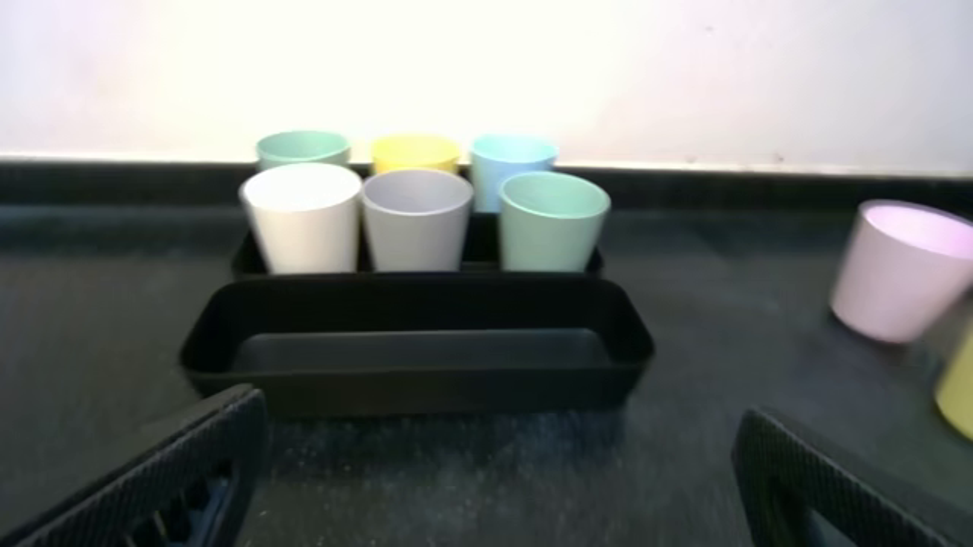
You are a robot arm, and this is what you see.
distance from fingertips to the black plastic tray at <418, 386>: 6.8in
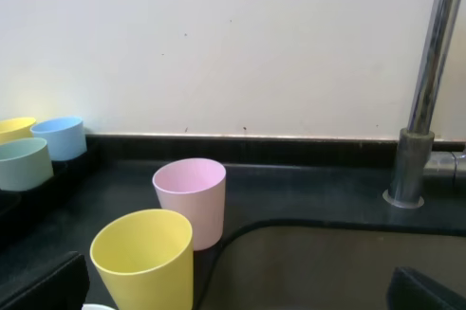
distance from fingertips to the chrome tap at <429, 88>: 13.9in
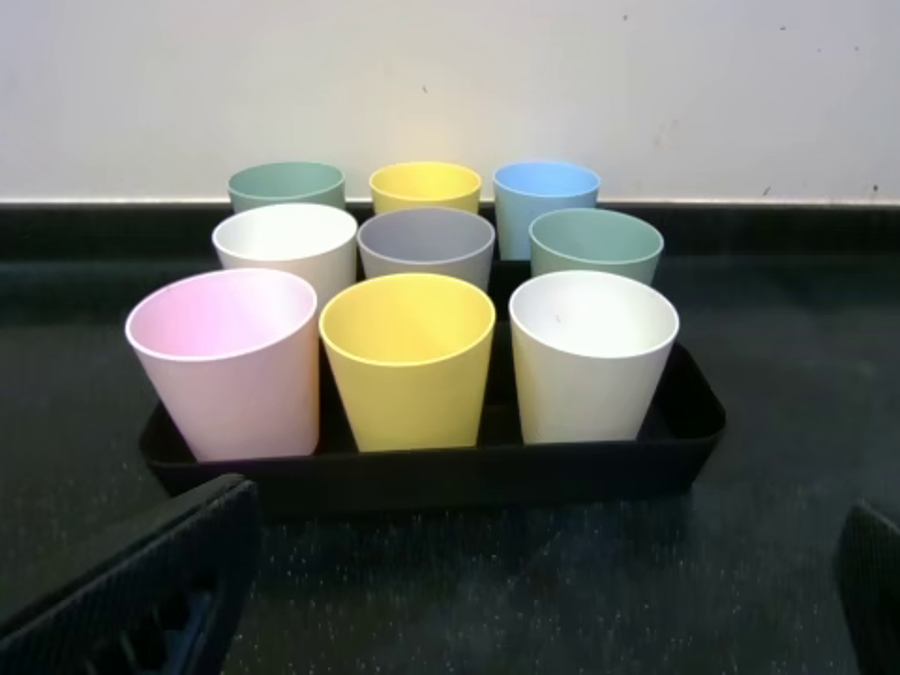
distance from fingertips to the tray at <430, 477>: 6.8in
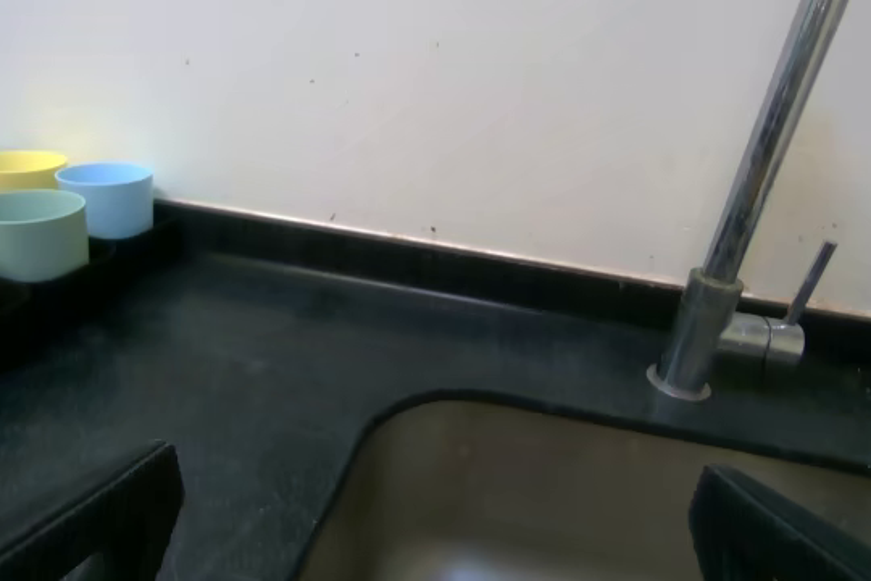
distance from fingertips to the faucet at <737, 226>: 13.9in
